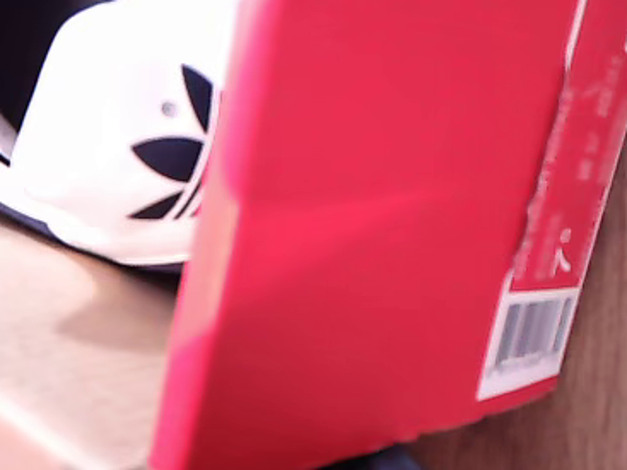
**Question:** distance the point at (251, 52) and the point at (299, 359)
1) 1.7 centimeters
2) 3.6 centimeters
**Answer:** 2

**Question:** Estimate, in the real 3D scene, the distance from the point at (117, 38) to the point at (366, 96).
1) 32.8 centimeters
2) 15.3 centimeters
3) 7.1 centimeters
**Answer:** 3

**Question:** Depth to the point at (617, 209), please.
1) 5.0 centimeters
2) 16.7 centimeters
3) 9.1 centimeters
**Answer:** 2

**Question:** From the camera's point of view, which is nearer: the point at (438, 241) or the point at (251, 52)?
1) the point at (251, 52)
2) the point at (438, 241)
**Answer:** 1

**Question:** What is the depth value of the point at (383, 33)?
1) 8.6 centimeters
2) 33.9 centimeters
3) 17.1 centimeters
**Answer:** 1

**Question:** Next: depth of the point at (117, 38) minus depth of the point at (366, 96).
1) 9.9 centimeters
2) 5.5 centimeters
**Answer:** 2

**Question:** How far from the camera would you say the point at (299, 359) is?
1) 31.6 centimeters
2) 16.9 centimeters
3) 9.0 centimeters
4) 4.8 centimeters
**Answer:** 3

